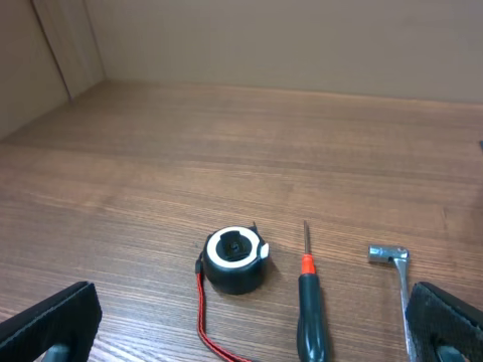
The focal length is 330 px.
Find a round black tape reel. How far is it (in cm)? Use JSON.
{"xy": [236, 249], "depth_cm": 27.0}
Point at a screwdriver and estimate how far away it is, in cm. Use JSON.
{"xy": [312, 342], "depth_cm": 22.1}
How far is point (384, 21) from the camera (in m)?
0.505
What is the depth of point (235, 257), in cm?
26.4
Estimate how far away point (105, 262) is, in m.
0.307
